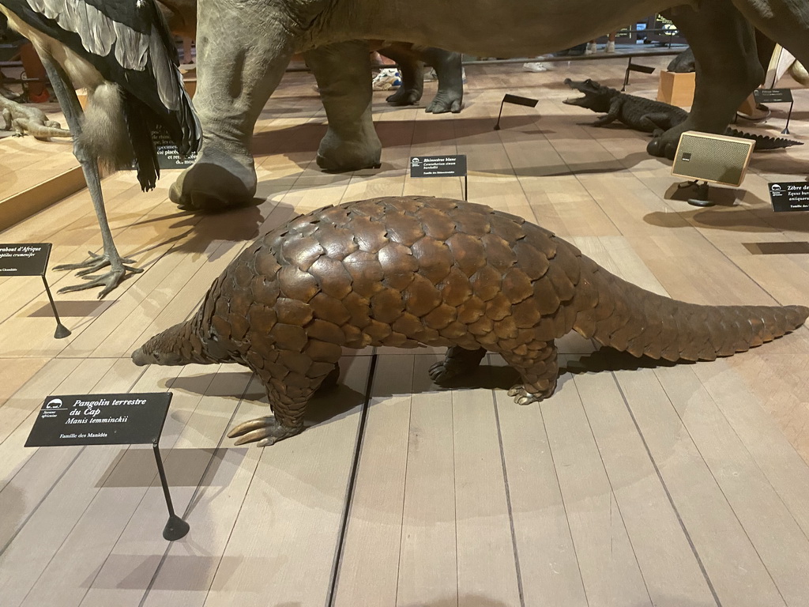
- Camera-wise, the metal label stand @ [173, 519] or the speaker box @ [712, 158], which is closer?
a: the speaker box
b: the metal label stand
- b
- How far is the thin metal rod @ [163, 479] from me, looking through this camera?
a: 0.73 meters
b: 1.33 meters
- b
- How big is the depth gap between the spot at pixel [717, 392] and the spot at pixel [555, 513]?
a: 0.31 meters
b: 0.22 meters
c: 0.11 meters
d: 0.15 meters
- b
- Straight-line distance, the metal label stand @ [173, 519] to the spot at pixel [488, 256]?
a: 0.66 meters
b: 3.00 meters
c: 1.41 meters
- a
- Could you work out the distance between the speaker box @ [712, 158] and the thin metal rod @ [163, 479]?
a: 0.94 meters
b: 1.69 meters
- b
- From the camera, how far is the spot at pixel [238, 435]?
a: 2.87 meters
b: 1.52 meters
- b
- Tell me the distance between the camera and the spot at pixel [488, 256].
a: 0.36 meters
b: 1.41 meters
c: 0.72 meters
d: 0.19 meters
- b
- Distance from the spot at pixel [555, 513] to the spot at pixel [717, 392]?
a: 1.52 meters
b: 0.24 meters
c: 0.82 meters
d: 0.44 meters
- d
